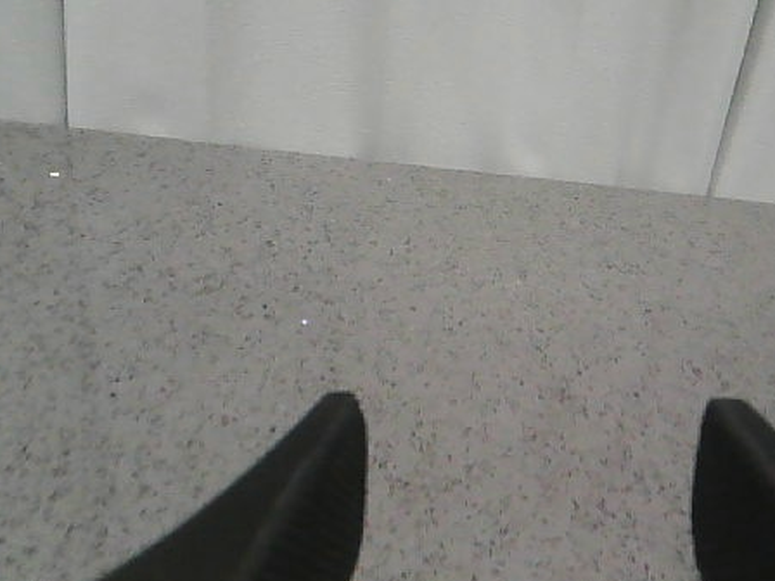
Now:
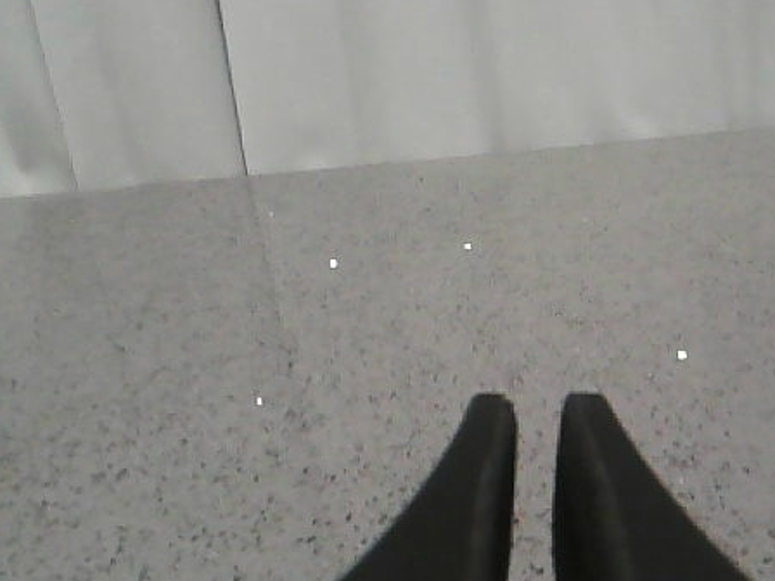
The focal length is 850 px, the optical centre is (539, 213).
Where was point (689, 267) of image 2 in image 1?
[537, 409]
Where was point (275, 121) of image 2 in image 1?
[110, 75]
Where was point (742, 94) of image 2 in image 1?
[638, 150]
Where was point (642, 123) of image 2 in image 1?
[529, 158]
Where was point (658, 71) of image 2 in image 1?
[558, 111]
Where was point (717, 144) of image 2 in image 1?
[599, 205]
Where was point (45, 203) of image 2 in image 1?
out of view
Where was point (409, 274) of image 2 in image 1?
[226, 354]
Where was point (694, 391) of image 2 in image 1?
out of view
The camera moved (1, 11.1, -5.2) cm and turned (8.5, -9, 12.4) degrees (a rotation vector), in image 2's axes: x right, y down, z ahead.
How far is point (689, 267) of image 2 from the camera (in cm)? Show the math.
In image 1: (537, 409)
Lens distortion: small
Corrected for the turn = (537, 409) rotated by (-8.5, 9, -12.4) degrees = (733, 532)
Shift in y = 532 - 267 = 265 px
Pixels from centre = 532 - 213 = 319 px
Depth = (focal length * move down - pixels from centre * move ahead) / shift = (850 * 11.1 - 319 * (-5.2)) / 265 = (9435 - (-1658.8)) / 265 = 11093.8 / 265 = 41.9 cm
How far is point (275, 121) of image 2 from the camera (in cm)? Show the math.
In image 1: (110, 75)
Lens distortion: small
Corrected for the turn = (110, 75) rotated by (-8.5, 9, -12.4) degrees = (263, 281)
Shift in y = 281 - 121 = 160 px
Pixels from centre = 281 - 213 = 68 px
Depth = (focal length * move down - pixels from centre * move ahead) / shift = (850 * 11.1 - 68 * (-5.2)) / 160 = (9435 - (-353.6)) / 160 = 9788.6 / 160 = 61.2 cm
